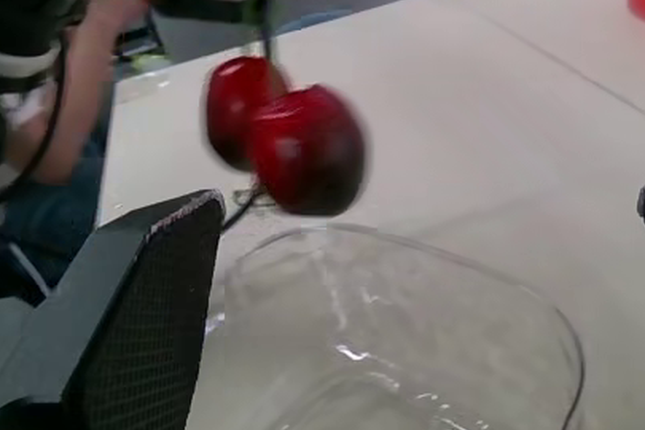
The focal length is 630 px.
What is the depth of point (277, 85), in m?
0.166
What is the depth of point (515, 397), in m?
0.266
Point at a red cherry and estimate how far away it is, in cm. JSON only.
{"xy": [308, 150], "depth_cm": 13.7}
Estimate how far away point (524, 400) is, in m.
0.263
